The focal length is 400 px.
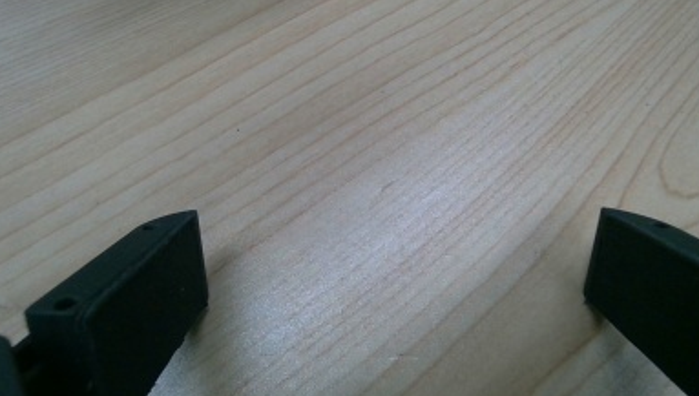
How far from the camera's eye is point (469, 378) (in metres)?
0.083

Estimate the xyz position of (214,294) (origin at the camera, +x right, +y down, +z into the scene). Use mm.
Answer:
(-31, 22, 92)

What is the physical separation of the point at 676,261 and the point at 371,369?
0.059 metres

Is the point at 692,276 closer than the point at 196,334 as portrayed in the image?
Yes

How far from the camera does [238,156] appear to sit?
10.9cm

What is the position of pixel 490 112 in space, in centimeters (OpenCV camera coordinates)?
(4.1, -2.5, 11.5)

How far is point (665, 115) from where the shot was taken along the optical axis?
114mm

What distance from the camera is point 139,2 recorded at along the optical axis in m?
0.138

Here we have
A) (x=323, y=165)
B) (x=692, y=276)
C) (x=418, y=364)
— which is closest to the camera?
(x=692, y=276)

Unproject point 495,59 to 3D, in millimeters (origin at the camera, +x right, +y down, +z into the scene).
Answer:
(46, -44, 124)

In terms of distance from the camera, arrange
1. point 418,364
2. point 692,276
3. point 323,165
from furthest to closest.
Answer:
point 323,165
point 418,364
point 692,276

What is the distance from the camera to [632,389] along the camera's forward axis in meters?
0.082

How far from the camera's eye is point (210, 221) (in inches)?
3.95

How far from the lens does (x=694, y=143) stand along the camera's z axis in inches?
4.30

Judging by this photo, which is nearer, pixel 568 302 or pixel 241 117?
pixel 568 302

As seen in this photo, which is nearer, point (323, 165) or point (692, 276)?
point (692, 276)

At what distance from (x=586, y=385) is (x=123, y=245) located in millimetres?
94

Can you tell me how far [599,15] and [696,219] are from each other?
2.98 inches

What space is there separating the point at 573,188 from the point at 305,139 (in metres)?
0.073

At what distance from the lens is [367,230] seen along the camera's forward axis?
0.099 metres

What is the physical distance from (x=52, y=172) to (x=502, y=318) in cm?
12.2

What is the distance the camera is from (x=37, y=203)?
103mm

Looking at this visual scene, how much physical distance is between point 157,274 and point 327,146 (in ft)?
0.193
